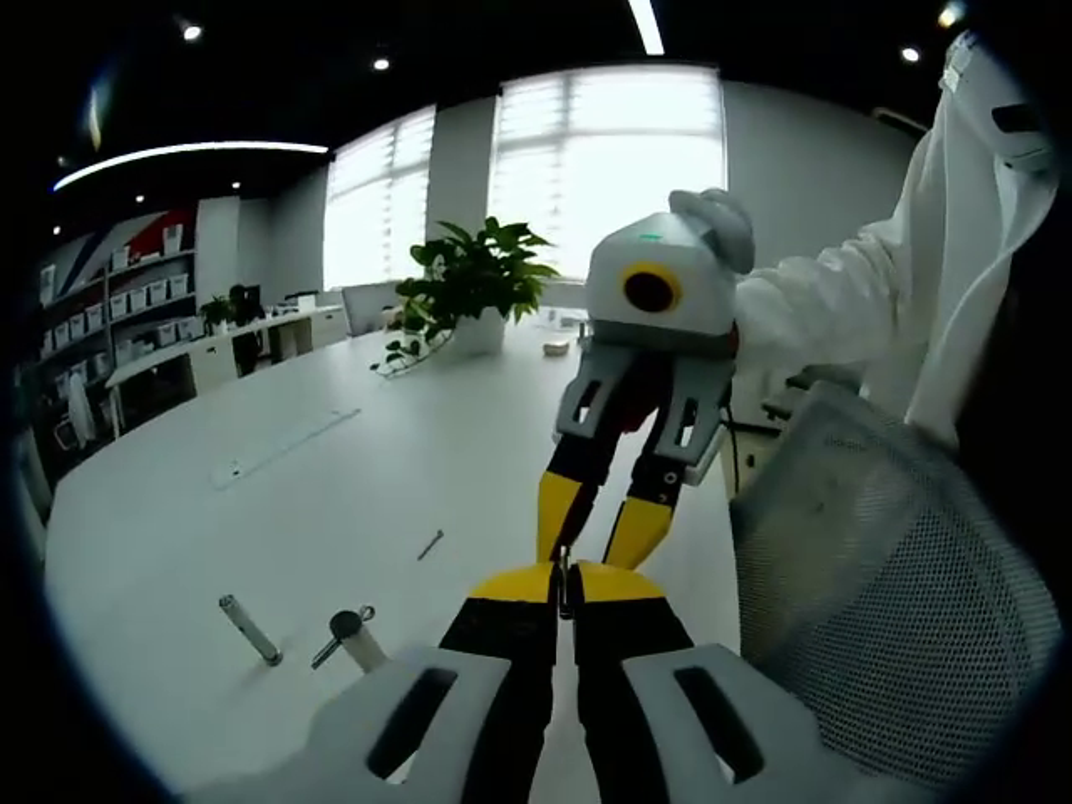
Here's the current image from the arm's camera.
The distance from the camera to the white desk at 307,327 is 256.4 centimetres.
